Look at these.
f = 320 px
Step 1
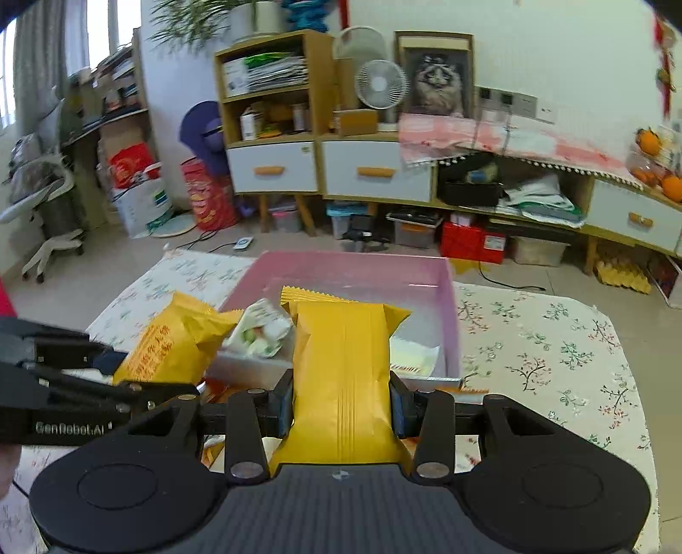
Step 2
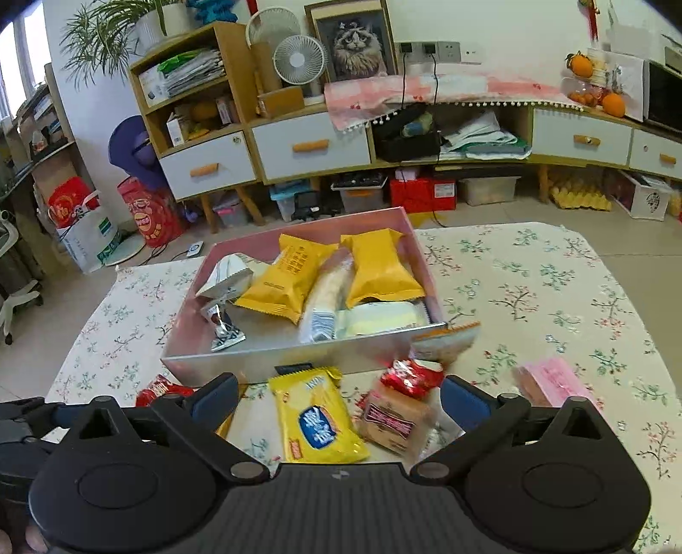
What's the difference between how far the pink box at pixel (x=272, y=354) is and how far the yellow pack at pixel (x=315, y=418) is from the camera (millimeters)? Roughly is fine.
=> 33
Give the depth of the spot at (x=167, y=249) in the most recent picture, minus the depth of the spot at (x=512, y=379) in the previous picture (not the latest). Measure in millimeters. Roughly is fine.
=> 967
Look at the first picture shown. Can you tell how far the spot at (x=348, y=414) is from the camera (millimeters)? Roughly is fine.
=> 98
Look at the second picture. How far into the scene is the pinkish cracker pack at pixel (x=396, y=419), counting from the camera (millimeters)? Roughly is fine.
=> 191
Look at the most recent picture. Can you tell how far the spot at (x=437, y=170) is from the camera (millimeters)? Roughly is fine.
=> 958
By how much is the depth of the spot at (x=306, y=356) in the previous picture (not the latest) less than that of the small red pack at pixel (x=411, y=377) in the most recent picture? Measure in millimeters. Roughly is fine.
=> 90
